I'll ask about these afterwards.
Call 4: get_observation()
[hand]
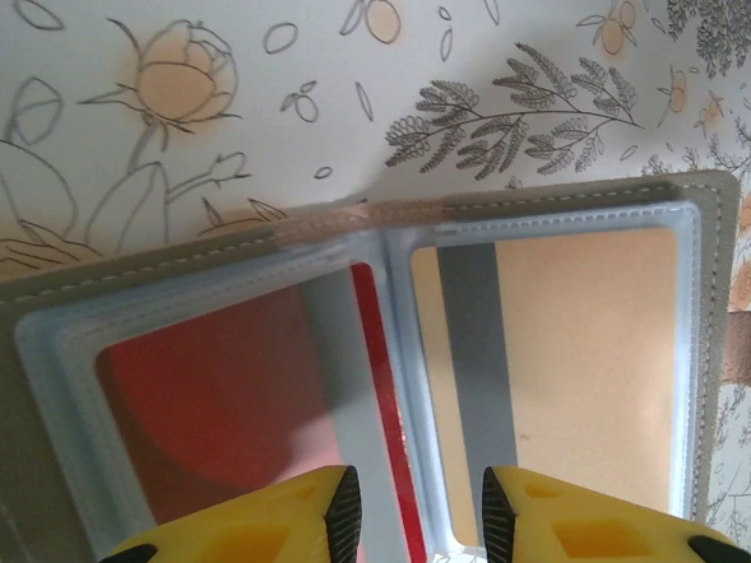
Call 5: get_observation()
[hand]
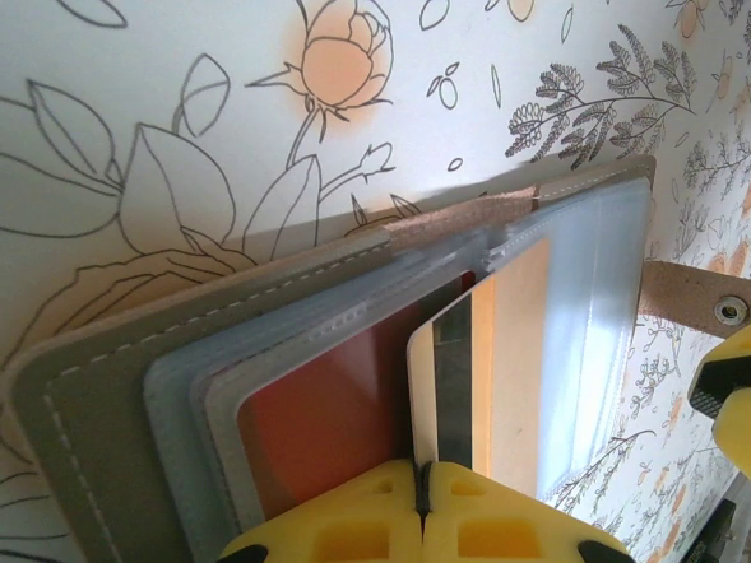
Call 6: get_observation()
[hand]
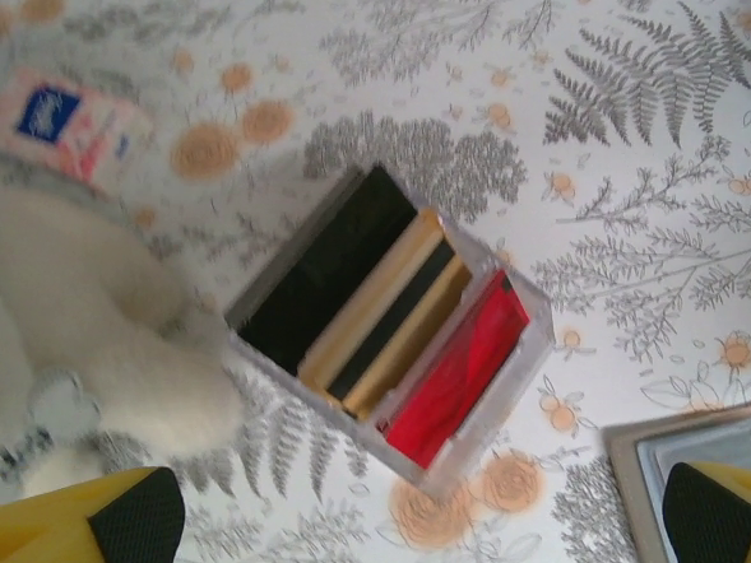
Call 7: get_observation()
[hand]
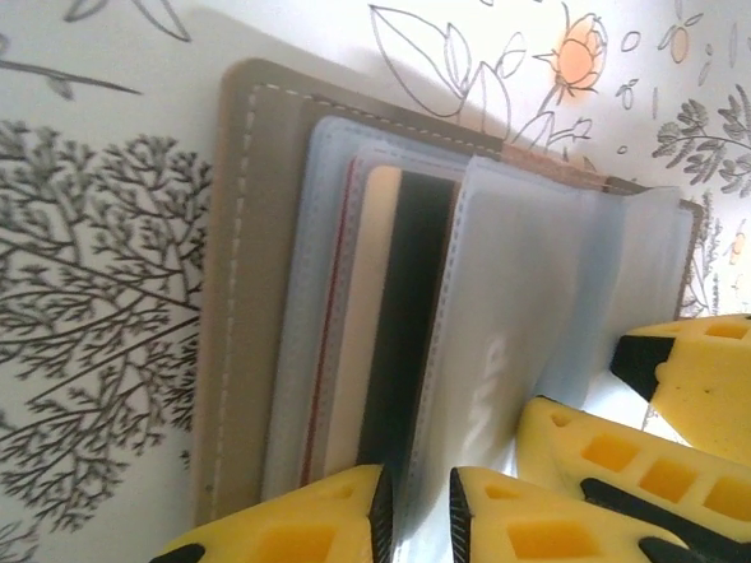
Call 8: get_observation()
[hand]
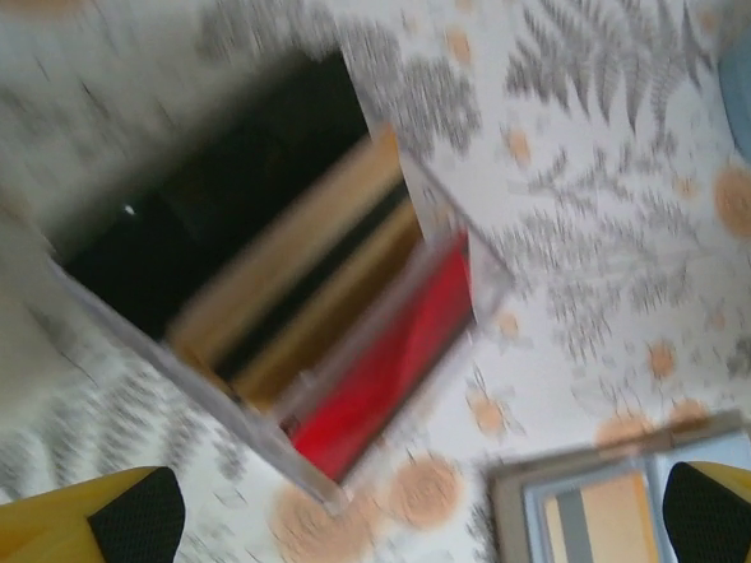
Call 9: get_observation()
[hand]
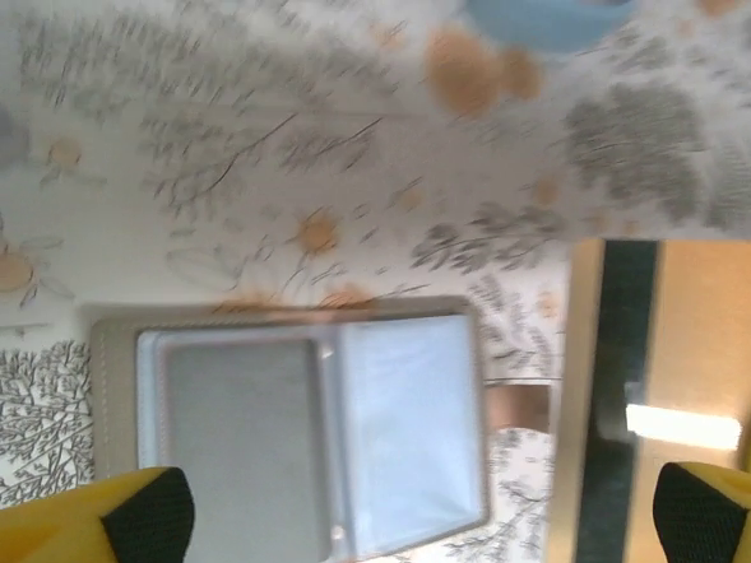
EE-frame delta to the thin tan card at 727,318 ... Right 0.064 m; up 0.025 m; forward 0.022 m
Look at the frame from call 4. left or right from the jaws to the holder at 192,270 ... Left
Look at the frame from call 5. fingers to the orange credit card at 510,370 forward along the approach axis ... 0.023 m
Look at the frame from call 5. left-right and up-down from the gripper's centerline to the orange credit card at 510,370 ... Right 0.020 m; up 0.011 m
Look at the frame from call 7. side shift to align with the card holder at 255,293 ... Left 0.027 m
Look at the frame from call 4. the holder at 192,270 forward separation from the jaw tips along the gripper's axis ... 0.019 m
